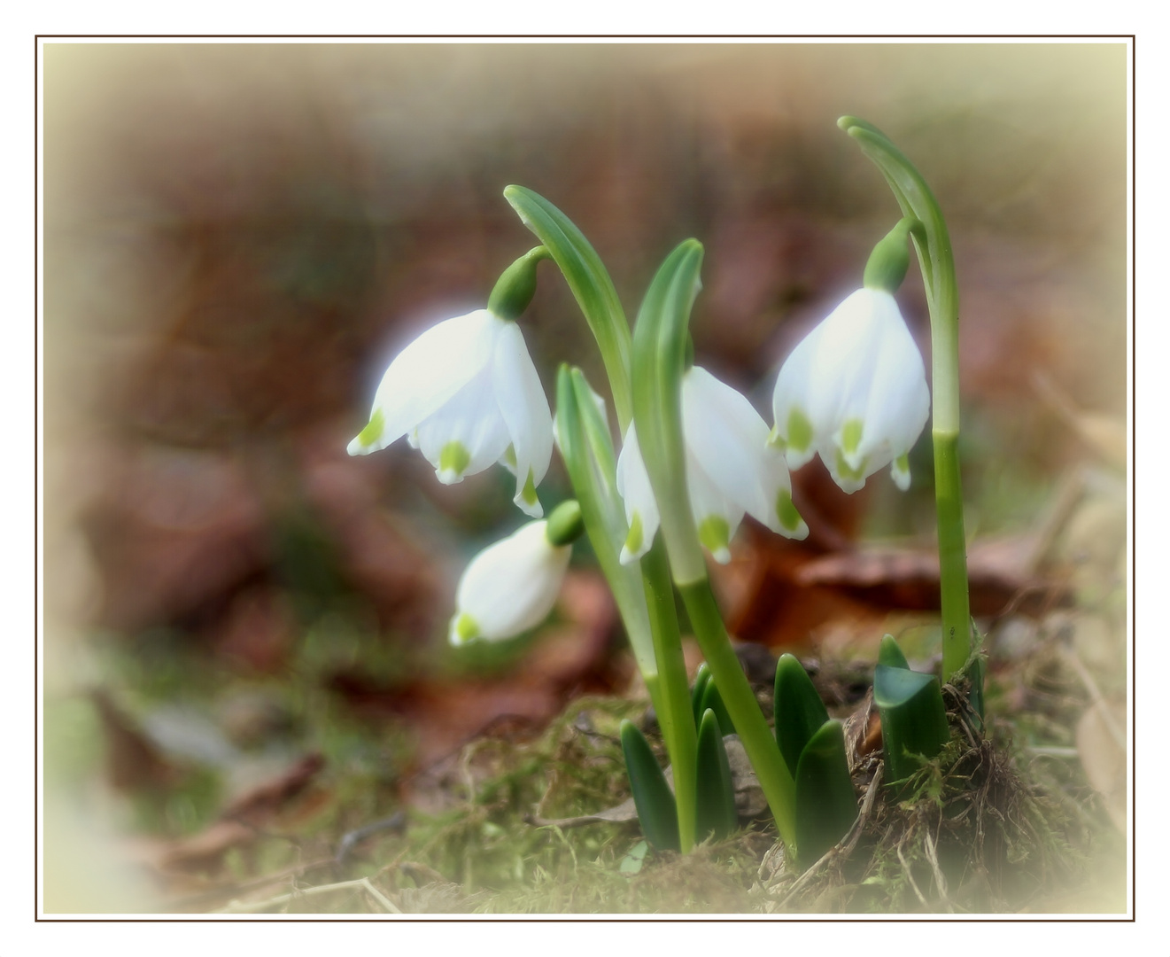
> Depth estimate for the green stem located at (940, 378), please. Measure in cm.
Looks like 14.7 centimeters.
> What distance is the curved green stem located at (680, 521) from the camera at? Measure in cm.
Estimated at 13.2 centimeters.
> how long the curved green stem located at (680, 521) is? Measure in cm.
Estimated 6.2 centimeters.
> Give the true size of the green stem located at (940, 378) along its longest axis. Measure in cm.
6.4 centimeters.
